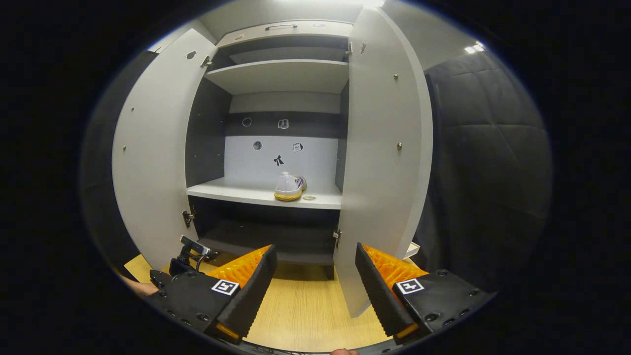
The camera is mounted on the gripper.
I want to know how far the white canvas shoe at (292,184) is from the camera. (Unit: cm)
The camera is 38.2 centimetres from the white canvas shoe at (292,184).
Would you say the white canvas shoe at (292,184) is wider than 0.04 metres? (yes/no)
yes
